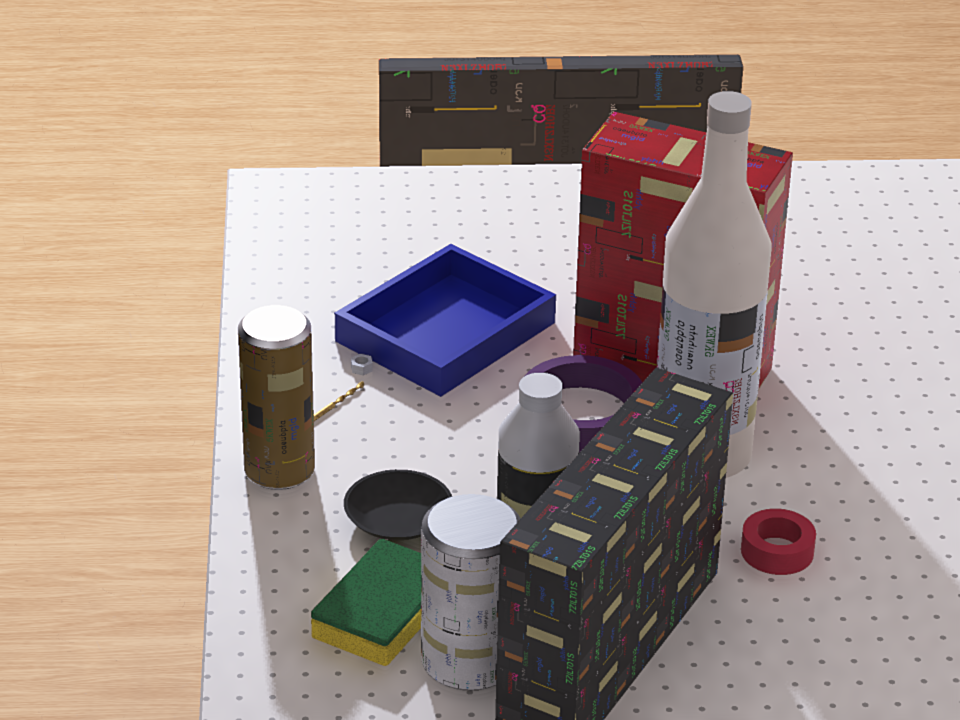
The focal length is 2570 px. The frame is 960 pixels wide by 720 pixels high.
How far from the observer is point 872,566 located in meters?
1.842

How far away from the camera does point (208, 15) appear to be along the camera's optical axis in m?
4.328

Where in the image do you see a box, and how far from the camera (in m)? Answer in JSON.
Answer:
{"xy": [613, 553], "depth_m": 1.624}

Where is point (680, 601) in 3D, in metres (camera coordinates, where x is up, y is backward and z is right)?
(-0.167, -1.776, 0.138)

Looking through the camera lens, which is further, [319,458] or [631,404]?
[319,458]

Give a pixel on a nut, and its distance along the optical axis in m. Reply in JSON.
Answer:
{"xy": [361, 364], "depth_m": 2.024}

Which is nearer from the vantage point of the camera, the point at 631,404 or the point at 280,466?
the point at 631,404

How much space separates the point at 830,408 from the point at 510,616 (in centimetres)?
46.1

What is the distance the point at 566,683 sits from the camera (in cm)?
164.0

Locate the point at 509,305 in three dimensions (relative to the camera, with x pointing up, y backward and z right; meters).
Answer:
(0.045, -2.106, 0.024)

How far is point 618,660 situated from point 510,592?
11.3 centimetres

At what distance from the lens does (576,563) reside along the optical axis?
1.589 metres

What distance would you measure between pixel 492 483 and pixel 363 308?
0.742ft

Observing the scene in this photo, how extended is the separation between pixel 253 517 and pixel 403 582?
153 mm

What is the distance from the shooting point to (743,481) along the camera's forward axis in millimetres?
1922

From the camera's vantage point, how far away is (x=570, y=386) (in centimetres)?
201.6

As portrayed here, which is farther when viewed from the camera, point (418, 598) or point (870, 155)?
point (870, 155)

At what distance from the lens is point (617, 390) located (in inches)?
78.87

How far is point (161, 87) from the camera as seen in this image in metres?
4.121
